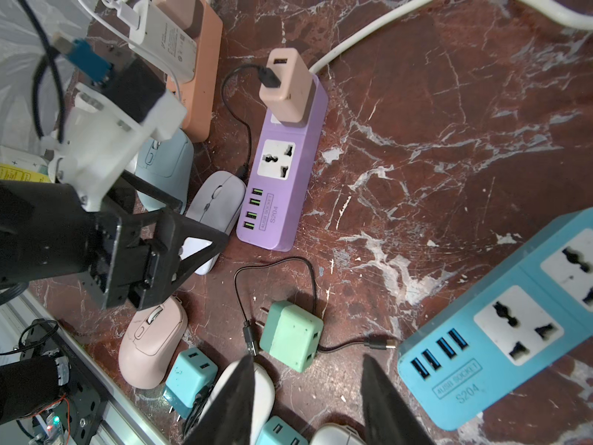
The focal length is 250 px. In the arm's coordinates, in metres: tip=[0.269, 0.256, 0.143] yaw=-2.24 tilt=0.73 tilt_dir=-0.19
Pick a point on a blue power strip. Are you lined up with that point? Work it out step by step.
Blue power strip: pixel (536, 319)
Going straight down, the gripper lands at: (367, 312)
Offset right in the picture ≈ 0.107 m
Offset up in the picture ≈ 0.007 m, ignoring height (the point only appears below the landing spot because of the viewpoint)
Picture right, in the arm's axes = (cos(yaw), sin(yaw)) = (cos(-2.24), sin(-2.24)) = (-0.620, -0.784)
Picture up, in the arm's axes = (-sin(yaw), cos(yaw)) = (0.784, -0.620)
Move = offset right × picture right + offset up × picture up = 0.107 × (-0.620, -0.784) + 0.007 × (0.784, -0.620) = (-0.061, -0.088) m
Goal = tip + move = (0.269, 0.256) + (-0.061, -0.088) = (0.208, 0.168) m
Length of the move = √((-0.061)² + (-0.088)²) = 0.107 m
Lined up (within 0.02 m)? 0.107 ≥ 0.02, so no
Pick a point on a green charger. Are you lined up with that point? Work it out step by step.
Green charger: pixel (291, 335)
Going straight down, the gripper lands at: (367, 312)
Offset right in the picture ≈ -0.060 m
Offset up in the picture ≈ -0.017 m
Picture right, in the arm's axes = (cos(yaw), sin(yaw)) = (cos(-2.24), sin(-2.24)) = (-0.620, -0.784)
Picture up, in the arm's axes = (-sin(yaw), cos(yaw)) = (0.784, -0.620)
Move = offset right × picture right + offset up × picture up = -0.060 × (-0.620, -0.784) + (-0.017) × (0.784, -0.620) = (0.024, 0.058) m
Goal = tip + move = (0.269, 0.256) + (0.024, 0.058) = (0.293, 0.314) m
Length of the move = √(0.024² + 0.058²) = 0.063 m
Lined up (within 0.02 m)? 0.063 ≥ 0.02, so no
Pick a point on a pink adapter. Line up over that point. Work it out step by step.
Pink adapter: pixel (286, 89)
Going straight down, the gripper lands at: (367, 312)
Offset right in the picture ≈ -0.043 m
Offset up in the picture ≈ 0.160 m
Picture right, in the arm's axes = (cos(yaw), sin(yaw)) = (cos(-2.24), sin(-2.24)) = (-0.620, -0.784)
Picture up, in the arm's axes = (-sin(yaw), cos(yaw)) = (0.784, -0.620)
Move = offset right × picture right + offset up × picture up = -0.043 × (-0.620, -0.784) + 0.160 × (0.784, -0.620) = (0.152, -0.065) m
Goal = tip + move = (0.269, 0.256) + (0.152, -0.065) = (0.421, 0.191) m
Length of the move = √(0.152² + (-0.065)²) = 0.165 m
Lined up to begin with (within 0.02 m)? 0.165 ≥ 0.02, so no
